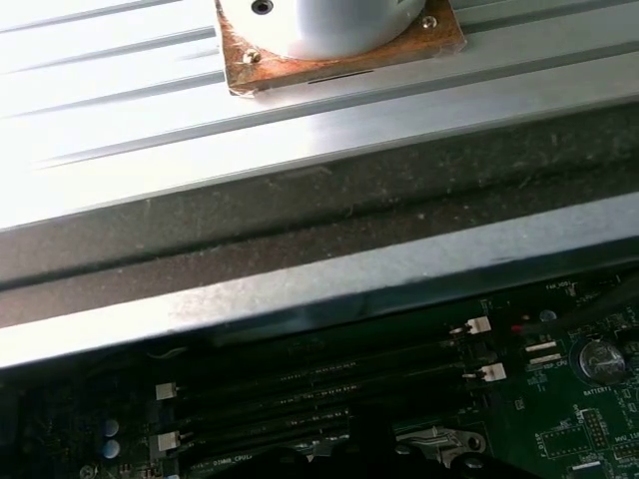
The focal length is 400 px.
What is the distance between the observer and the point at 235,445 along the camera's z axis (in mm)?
176

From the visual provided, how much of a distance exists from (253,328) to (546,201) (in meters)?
0.15

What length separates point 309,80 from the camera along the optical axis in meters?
0.26

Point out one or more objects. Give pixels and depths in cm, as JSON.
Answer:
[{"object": "coin battery", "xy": [596, 357], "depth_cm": 18.0}]

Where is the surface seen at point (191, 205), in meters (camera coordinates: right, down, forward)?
(-0.017, -0.005, 0.052)

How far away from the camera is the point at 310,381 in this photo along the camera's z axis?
18.1cm

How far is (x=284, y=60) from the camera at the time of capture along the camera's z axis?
0.26m

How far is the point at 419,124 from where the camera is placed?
254 mm

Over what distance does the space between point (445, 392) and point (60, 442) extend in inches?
6.96

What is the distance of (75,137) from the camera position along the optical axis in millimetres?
261

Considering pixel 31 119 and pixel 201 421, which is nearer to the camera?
pixel 201 421

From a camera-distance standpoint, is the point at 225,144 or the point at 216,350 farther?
the point at 225,144

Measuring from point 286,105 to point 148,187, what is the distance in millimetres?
103

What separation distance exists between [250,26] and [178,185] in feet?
0.37

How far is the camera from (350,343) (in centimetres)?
18.6

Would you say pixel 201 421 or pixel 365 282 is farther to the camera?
pixel 201 421

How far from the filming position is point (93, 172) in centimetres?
25.4

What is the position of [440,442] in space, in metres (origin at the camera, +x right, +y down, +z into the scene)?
(0.054, 0.087, 0.173)
